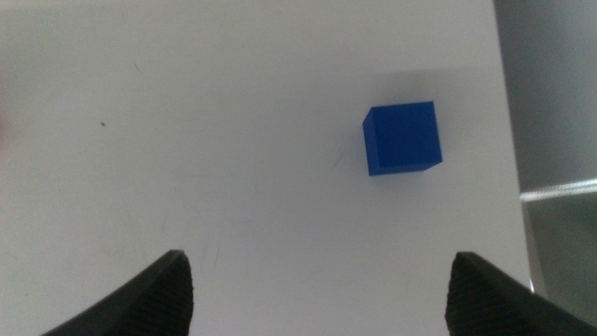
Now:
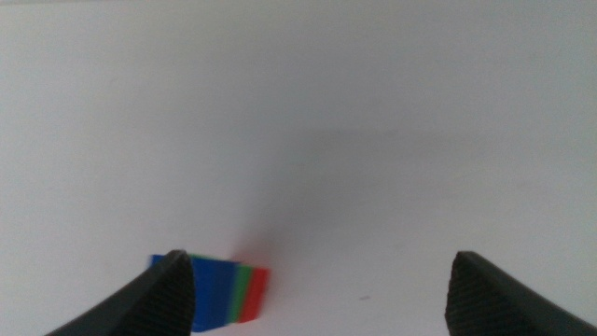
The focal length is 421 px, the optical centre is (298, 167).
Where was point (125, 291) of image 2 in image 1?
on the gripper
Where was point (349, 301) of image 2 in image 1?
[98, 123]
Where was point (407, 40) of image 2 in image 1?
out of view
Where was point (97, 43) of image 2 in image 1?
out of view
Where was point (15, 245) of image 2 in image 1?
out of view
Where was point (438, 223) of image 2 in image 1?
[189, 29]
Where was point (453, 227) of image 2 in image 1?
[204, 30]
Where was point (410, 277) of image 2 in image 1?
[164, 88]
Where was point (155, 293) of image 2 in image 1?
on the gripper
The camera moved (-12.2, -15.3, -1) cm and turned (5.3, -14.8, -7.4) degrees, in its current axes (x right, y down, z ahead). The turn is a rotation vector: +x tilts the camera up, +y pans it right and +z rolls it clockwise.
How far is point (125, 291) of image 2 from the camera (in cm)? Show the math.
Same point in image 1: it moves with the camera, so can't triangulate
Depth ≈ 9.2 cm
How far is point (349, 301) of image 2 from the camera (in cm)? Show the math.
Same point in image 1: (98, 123)
Lens distortion: small
Corrected for the turn = (98, 123) rotated by (-5.3, 14.8, 7.4) degrees = (224, 148)
Disparity in y = 148 - 301 = -153 px
Pixels from centre = 148 - 167 = -19 px
Depth = (focal length * move down - pixels from centre * move ahead) / disparity = (421 * (-15.3) - (-19) * (-1)) / (-153) = (-6441.3 - 19) / (-153) = -6460.3 / (-153) = 42.2 cm
